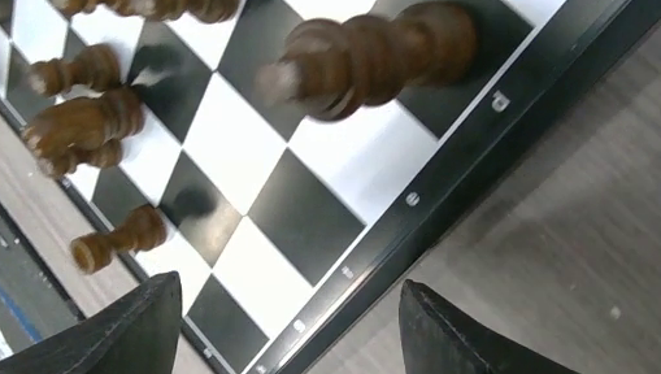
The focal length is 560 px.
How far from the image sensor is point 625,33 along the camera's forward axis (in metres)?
0.110

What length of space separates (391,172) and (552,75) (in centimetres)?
4.5

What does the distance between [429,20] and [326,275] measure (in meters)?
0.083

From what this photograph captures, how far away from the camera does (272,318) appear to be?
0.191 metres

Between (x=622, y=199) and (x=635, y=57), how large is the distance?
0.031 m

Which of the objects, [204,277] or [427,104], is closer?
[427,104]

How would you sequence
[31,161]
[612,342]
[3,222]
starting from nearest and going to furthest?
[612,342], [31,161], [3,222]

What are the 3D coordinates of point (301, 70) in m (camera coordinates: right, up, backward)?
(-0.005, 0.021, -0.103)

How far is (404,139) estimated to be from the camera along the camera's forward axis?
0.143 metres

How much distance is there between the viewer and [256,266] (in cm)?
18.8

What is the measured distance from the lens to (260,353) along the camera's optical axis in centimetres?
20.0

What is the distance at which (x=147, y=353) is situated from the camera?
0.376 feet

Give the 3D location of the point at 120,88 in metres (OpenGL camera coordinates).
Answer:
(-0.072, 0.033, -0.190)

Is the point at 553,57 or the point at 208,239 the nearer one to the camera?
the point at 553,57

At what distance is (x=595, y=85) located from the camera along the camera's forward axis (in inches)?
4.95

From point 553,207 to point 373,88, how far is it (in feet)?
0.192

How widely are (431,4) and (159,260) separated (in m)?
0.146

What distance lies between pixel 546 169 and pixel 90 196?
0.180 metres

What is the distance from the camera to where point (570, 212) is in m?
0.137

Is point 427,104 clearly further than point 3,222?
No

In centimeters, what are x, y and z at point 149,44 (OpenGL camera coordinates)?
(-5.8, 4.5, -18.0)

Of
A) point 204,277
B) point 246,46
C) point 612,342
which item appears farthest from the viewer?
point 204,277

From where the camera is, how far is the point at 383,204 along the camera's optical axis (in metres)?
0.153
